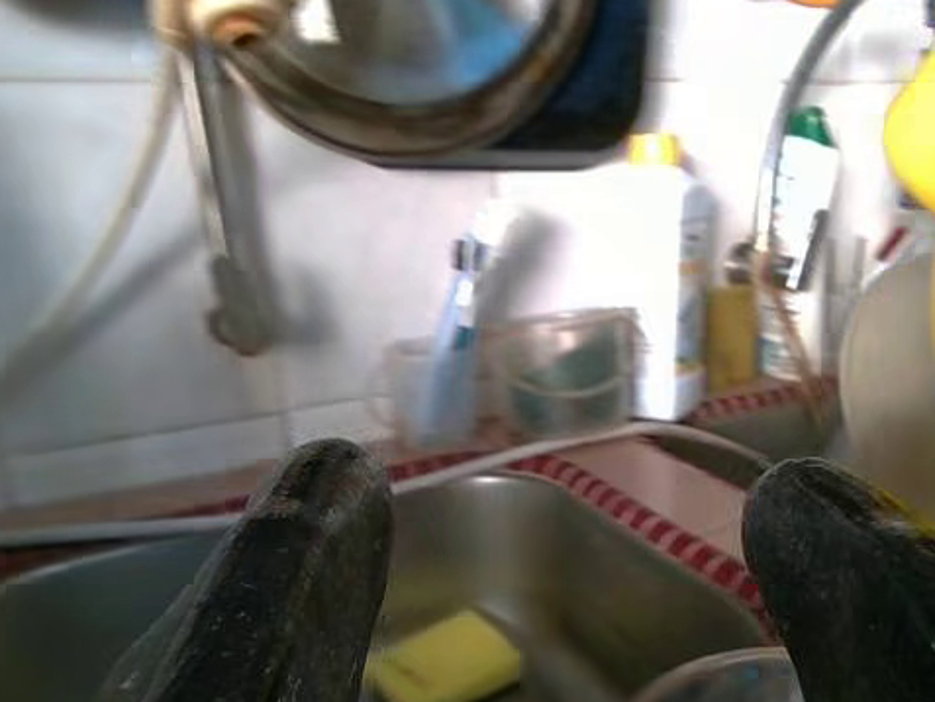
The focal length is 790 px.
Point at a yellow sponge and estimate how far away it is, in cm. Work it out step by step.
Position in the image: (457, 661)
Edge pixels: (384, 699), (505, 639)
Span in the image = √((505 - 384)² + (699 - 639)²) = 135 px
True span ≈ 9.6 cm
Distance = focal length · true span / span in the image = 790 · 9.6 / 135 = 56.2 cm
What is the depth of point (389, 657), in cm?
56.4
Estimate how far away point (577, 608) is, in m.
0.55
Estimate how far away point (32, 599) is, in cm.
45.9
